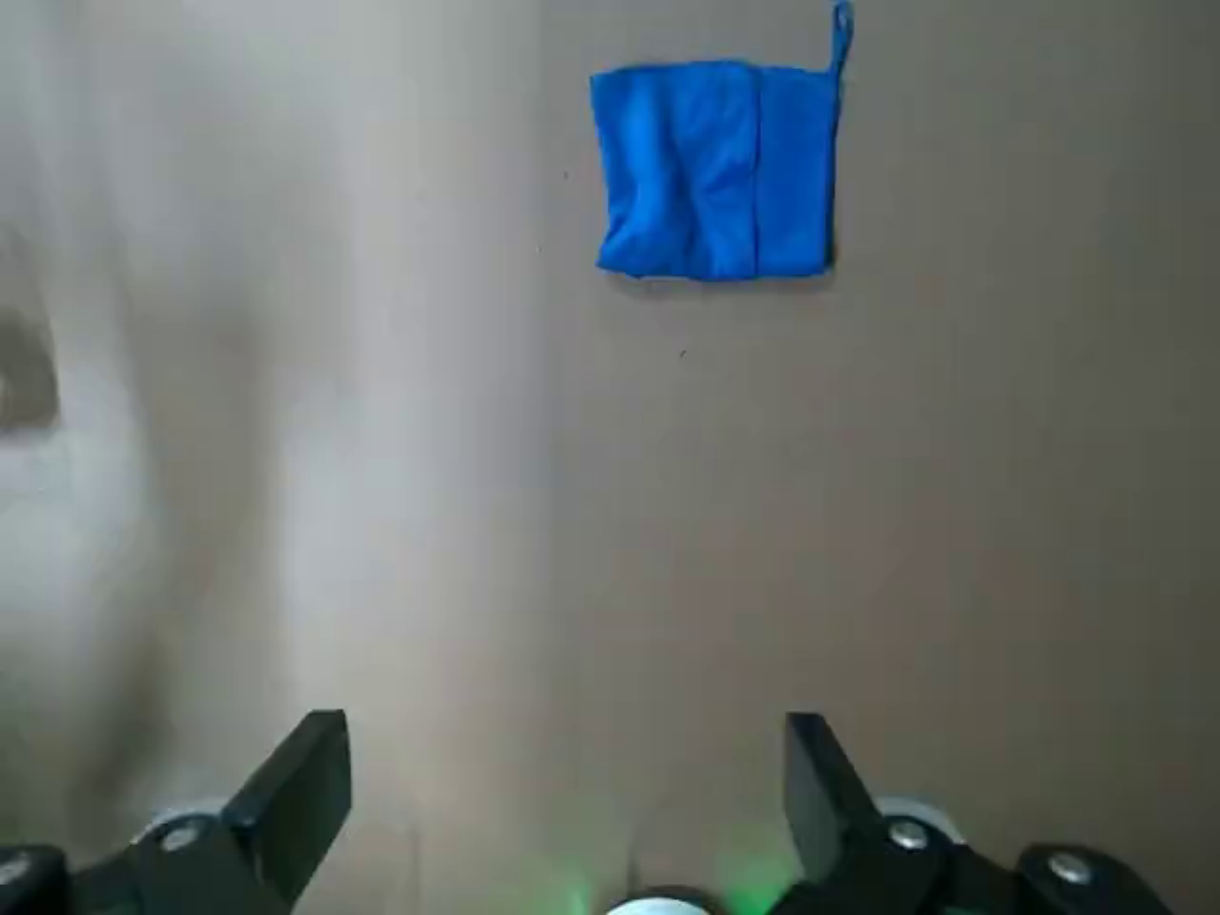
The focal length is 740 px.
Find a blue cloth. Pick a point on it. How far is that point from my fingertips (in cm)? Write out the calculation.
Where the fingertips would meet: at (572, 719), depth ≈ 15.6 cm
Blue cloth: at (717, 147), depth ≈ 52.7 cm
Ahead = object depth − fingertip depth = 52.7 − 15.6 = 37.1 cm
Right of the fingertips ≈ 8.4 cm
Down from the fingertips ≈ -27.9 cm
Total distance = √(ahead² + right² + down²) = √(37.1² + 8.4² + (-27.9)²) = 47.2 cm
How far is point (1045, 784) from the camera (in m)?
0.66
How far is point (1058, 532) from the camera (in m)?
0.60
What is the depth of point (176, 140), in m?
0.54
